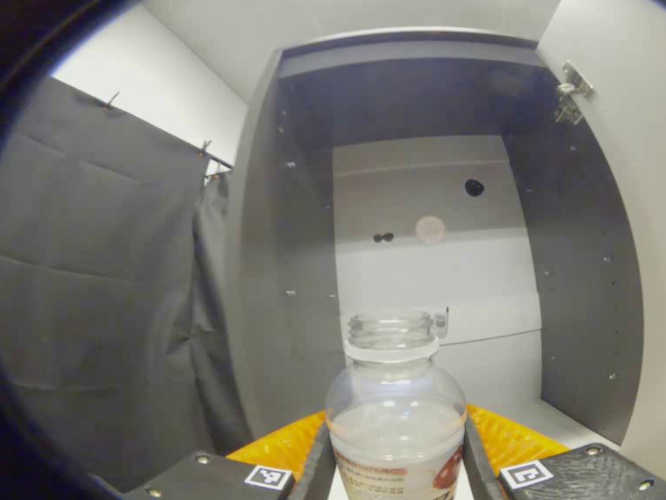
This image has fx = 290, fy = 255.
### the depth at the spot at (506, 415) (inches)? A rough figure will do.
14

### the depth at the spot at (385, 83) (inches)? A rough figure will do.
13

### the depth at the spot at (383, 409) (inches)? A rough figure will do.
4

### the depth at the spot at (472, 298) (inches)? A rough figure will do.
17

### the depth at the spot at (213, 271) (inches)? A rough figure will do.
39

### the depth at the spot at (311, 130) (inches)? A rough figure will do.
17

